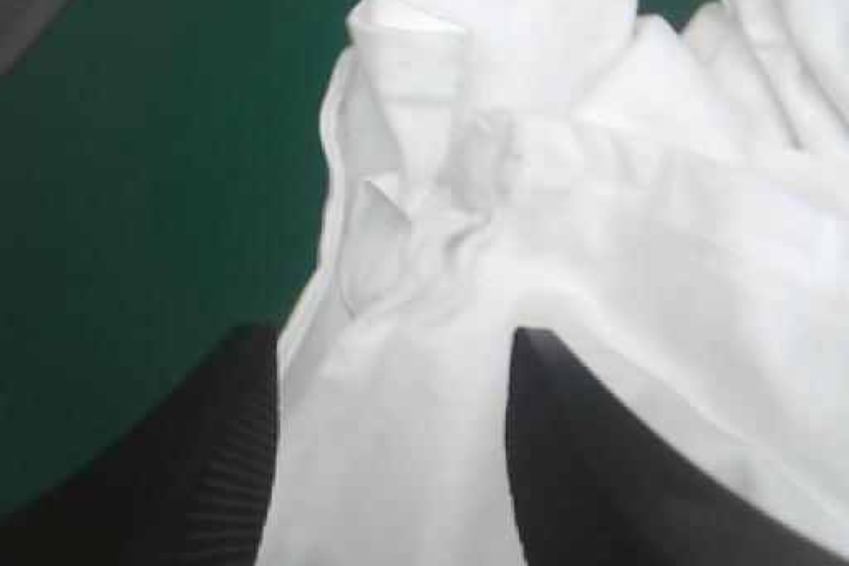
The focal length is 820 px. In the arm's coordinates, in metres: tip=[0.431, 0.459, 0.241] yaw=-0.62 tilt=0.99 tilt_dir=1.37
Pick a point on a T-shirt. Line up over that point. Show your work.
T-shirt: at (601, 224)
Where the gripper would land: (645, 496)
Error right in the image ≈ 0.002 m
Error up in the image ≈ 0.075 m
Image right, in the arm's axes = (cos(yaw), sin(yaw)) = (cos(-0.62), sin(-0.62)) = (0.814, -0.581)
Image up, in the arm's axes = (-sin(yaw), cos(yaw)) = (0.581, 0.814)
Move = error right × image right + error up × image up = 0.002 × (0.814, -0.581) + 0.075 × (0.581, 0.814) = (0.045, 0.060) m
Goal = tip + move = (0.431, 0.459) + (0.045, 0.060) = (0.476, 0.519) m
Length of the move = √(0.045² + 0.060²) = 0.075 m
Lined up before the move (within 0.02 m)? 0.075 ≥ 0.02, so no
